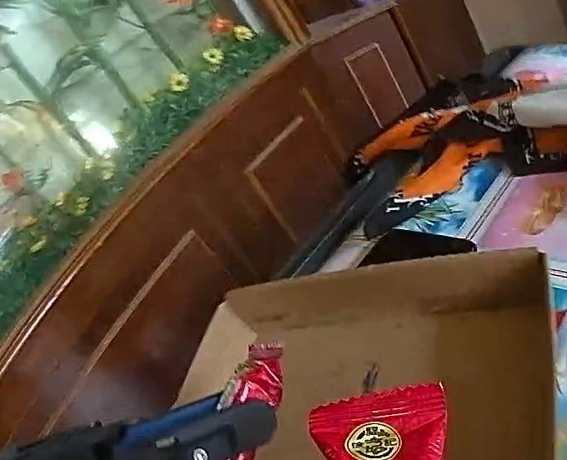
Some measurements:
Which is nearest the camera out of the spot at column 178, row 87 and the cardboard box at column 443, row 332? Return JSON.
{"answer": "cardboard box at column 443, row 332"}
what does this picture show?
a gripper holding a shiny red wrapped packet at an open cardboard box, with another red packet close by and wood paneling behind.
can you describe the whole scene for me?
a dark gripper reaches in from the lower left with a shiny red packet at its tip, next to an open cardboard box and a second red packet with a gold and black emblem. behind the box is a colorful printed surface with a black and orange cloth lying on it. on the left there's curved brown wood paneling, with green plants and red and yellow flowers above it.
